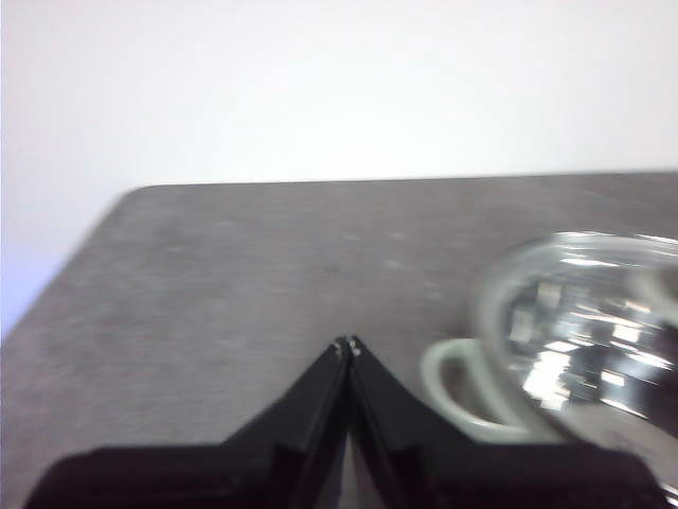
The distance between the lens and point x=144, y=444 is 39.0 cm.
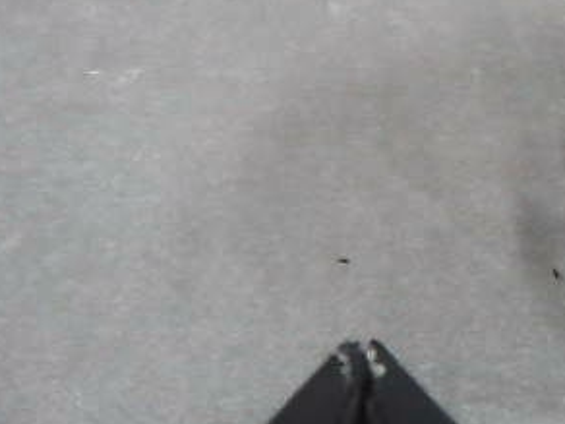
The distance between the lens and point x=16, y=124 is 37.3 cm.
